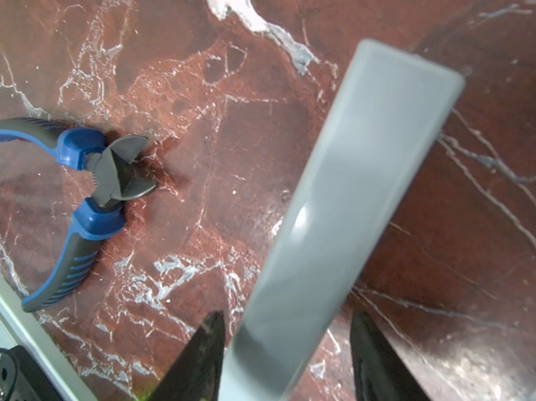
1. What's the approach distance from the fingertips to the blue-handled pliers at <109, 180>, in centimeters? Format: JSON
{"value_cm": 6.1}
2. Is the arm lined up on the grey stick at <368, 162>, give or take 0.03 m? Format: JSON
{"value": false}
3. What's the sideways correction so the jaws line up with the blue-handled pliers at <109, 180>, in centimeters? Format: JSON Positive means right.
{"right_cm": -9.0}
